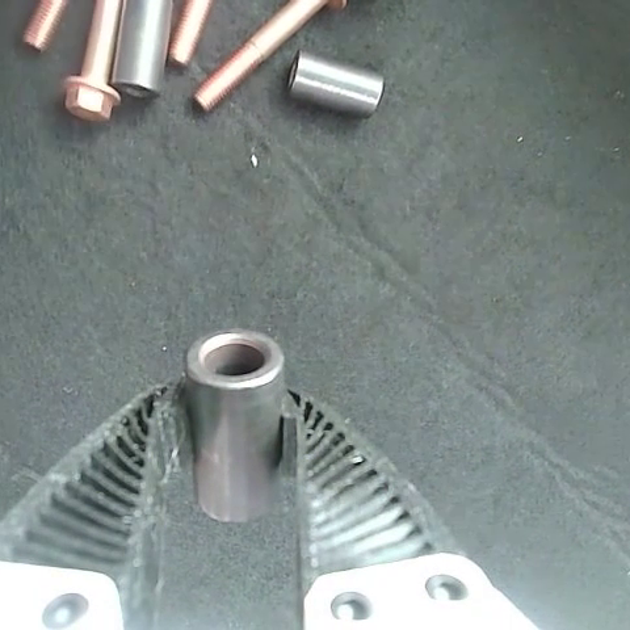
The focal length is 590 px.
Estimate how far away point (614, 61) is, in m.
0.281
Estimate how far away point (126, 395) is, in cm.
24.1
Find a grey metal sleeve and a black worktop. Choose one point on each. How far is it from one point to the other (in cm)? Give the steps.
Grey metal sleeve: pixel (235, 446), depth ≈ 11.7 cm
Black worktop: pixel (461, 263), depth ≈ 26.9 cm
Gap in the image plane ≈ 11.0 cm
Depth gap = 26.9 - 11.7 = 15.2 cm
Straight-line distance = sqrt(gap in the image plane^2 + depth gap^2) = sqrt(11.0^2 + 15.2^2) = 18.8 cm
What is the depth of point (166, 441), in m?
0.112
